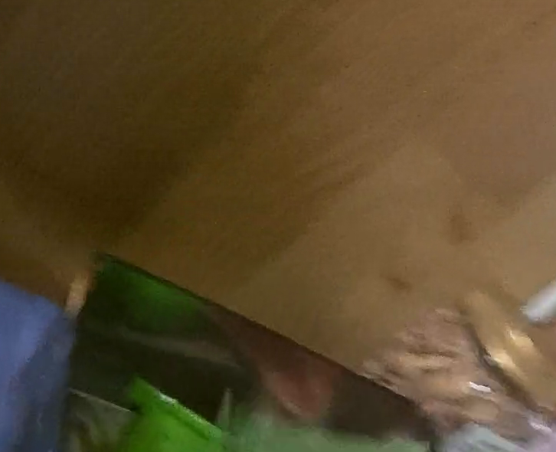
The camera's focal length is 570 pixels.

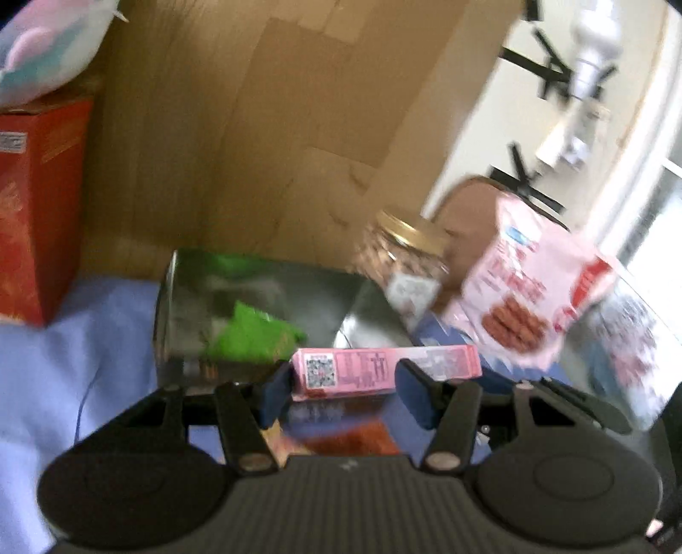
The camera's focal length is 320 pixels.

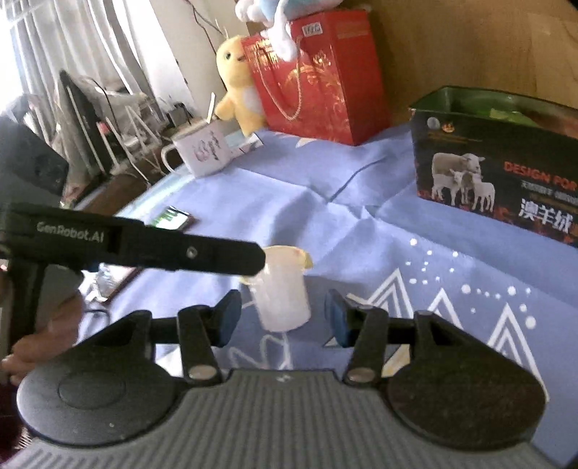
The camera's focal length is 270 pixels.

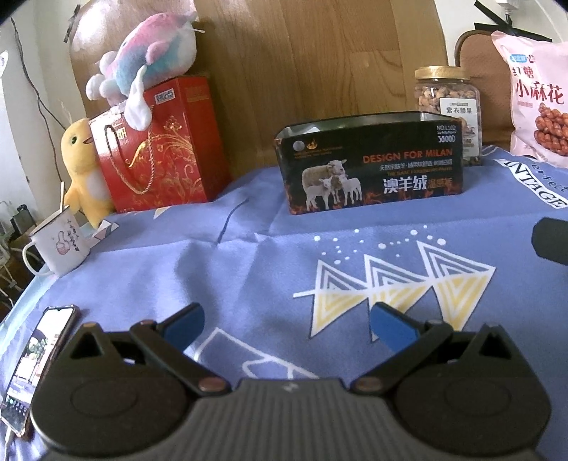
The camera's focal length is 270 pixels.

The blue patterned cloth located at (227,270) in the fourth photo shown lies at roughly 215mm from the camera.
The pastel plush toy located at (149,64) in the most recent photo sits 251mm from the camera.
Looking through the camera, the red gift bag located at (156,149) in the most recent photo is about 333mm away.
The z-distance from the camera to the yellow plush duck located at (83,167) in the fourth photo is 352mm.
